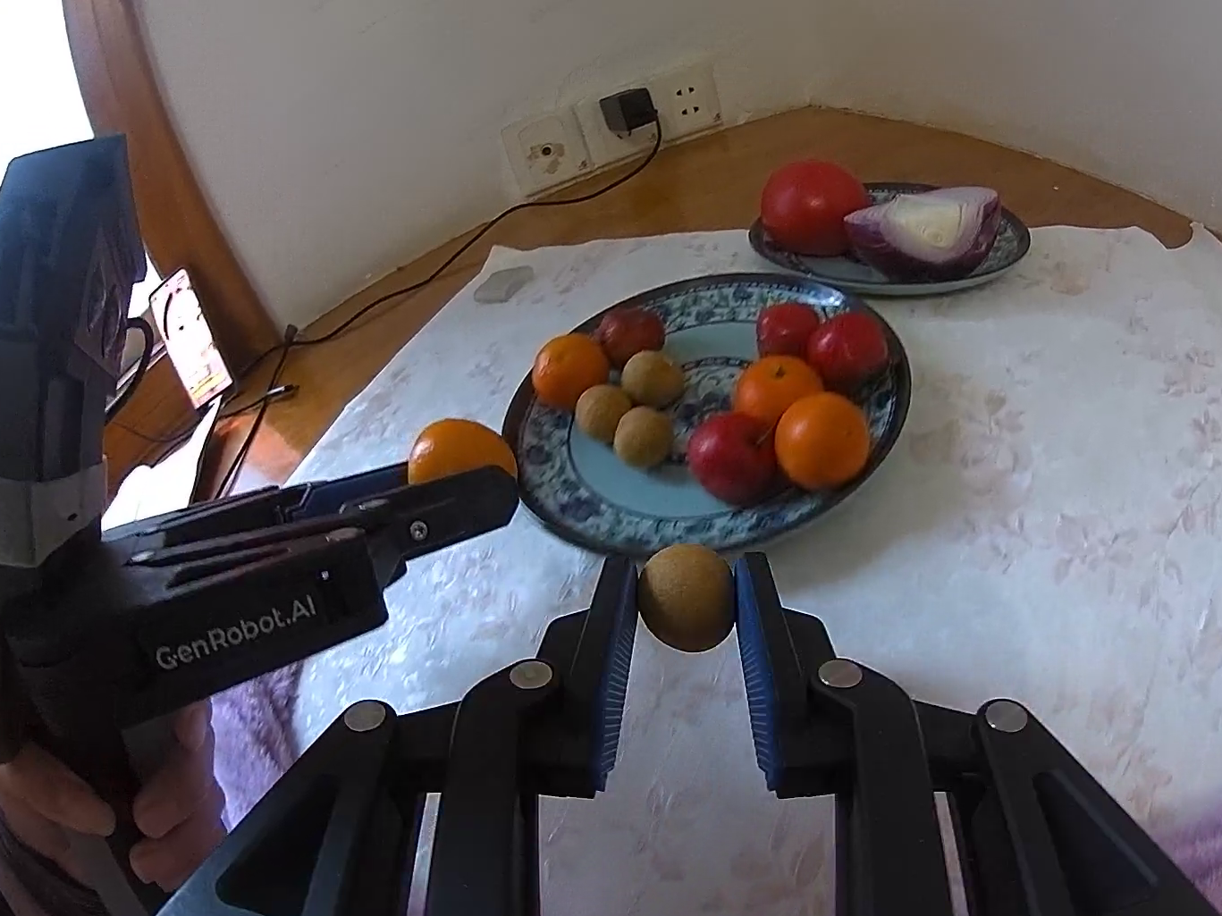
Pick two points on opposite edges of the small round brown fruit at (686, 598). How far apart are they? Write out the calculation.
True span ~ 2.4 cm
Endpoints: (686, 543), (686, 651)
Span in the image = 651 - 543 = 108 px
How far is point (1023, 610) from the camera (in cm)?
14.3
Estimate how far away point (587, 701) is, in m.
0.076
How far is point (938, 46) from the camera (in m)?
0.434
